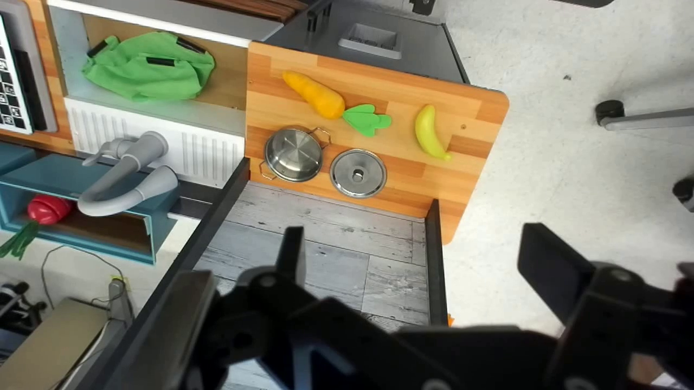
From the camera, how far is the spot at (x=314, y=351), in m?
Approximately 0.083 meters.
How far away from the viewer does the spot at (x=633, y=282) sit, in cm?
Approximately 10.2 centimeters.
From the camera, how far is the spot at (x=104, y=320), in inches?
Approximately 72.9 inches.
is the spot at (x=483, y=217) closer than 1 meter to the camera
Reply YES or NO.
NO.
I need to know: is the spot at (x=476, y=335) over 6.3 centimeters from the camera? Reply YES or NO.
YES.
